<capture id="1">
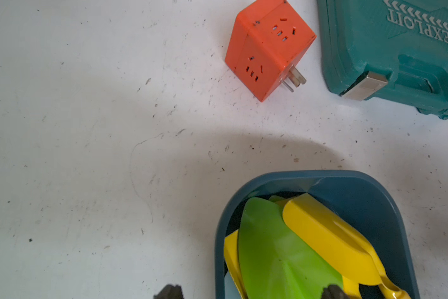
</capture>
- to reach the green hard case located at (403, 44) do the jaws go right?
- yep
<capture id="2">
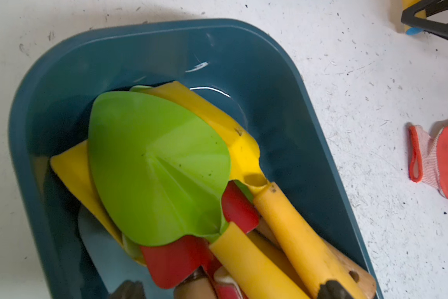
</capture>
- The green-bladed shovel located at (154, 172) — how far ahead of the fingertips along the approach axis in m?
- approx. 0.049 metres
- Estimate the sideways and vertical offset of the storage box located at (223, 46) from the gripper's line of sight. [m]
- left 0.006 metres / up 0.063 metres
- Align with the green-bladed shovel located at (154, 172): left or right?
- left
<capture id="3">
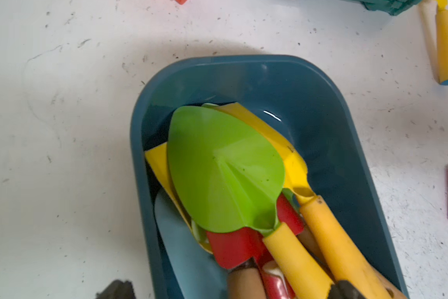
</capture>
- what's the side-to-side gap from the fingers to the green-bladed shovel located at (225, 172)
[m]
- left 0.004 metres
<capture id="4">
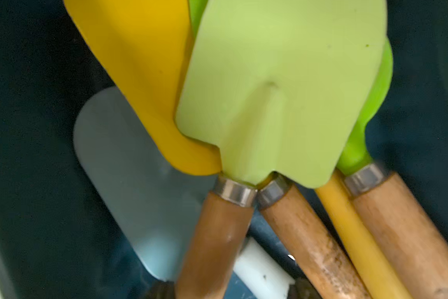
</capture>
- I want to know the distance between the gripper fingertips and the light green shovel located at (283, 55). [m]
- approx. 0.087 metres
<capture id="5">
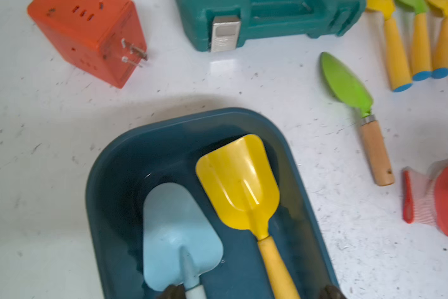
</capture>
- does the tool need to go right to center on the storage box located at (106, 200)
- nope
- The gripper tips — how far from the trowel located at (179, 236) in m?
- approx. 0.131 metres
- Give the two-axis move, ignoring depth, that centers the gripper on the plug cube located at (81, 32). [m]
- left 0.143 metres / up 0.108 metres
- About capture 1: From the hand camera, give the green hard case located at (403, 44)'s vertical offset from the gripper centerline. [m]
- up 0.105 metres
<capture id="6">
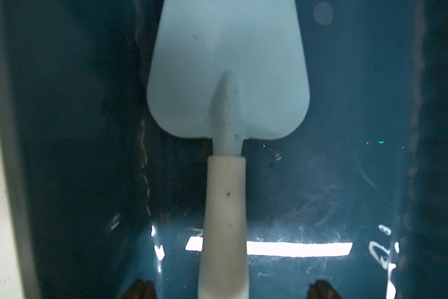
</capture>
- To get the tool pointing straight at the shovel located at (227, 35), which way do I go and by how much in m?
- left 0.002 metres / up 0.077 metres
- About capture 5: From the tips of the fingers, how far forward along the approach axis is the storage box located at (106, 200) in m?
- approx. 0.082 metres
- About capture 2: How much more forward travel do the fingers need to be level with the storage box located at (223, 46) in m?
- approx. 0.139 metres
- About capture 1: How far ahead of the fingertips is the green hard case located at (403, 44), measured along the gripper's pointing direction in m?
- approx. 0.238 metres
